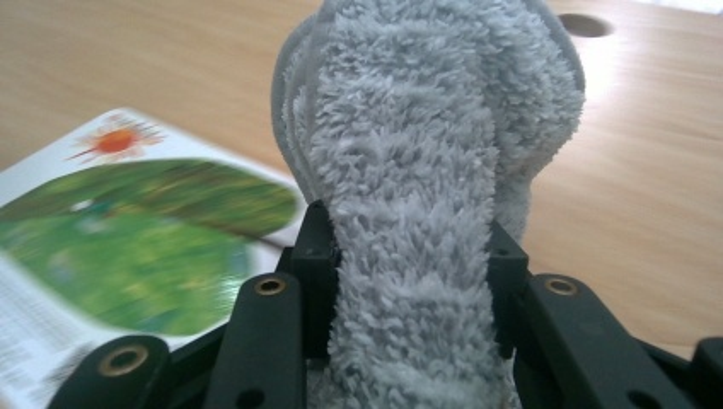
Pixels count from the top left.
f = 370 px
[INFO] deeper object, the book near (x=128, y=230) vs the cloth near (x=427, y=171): the book
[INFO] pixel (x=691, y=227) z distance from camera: 18.1 cm
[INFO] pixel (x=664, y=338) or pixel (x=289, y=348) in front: pixel (x=289, y=348)
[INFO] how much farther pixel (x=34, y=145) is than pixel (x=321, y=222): 13.7 cm
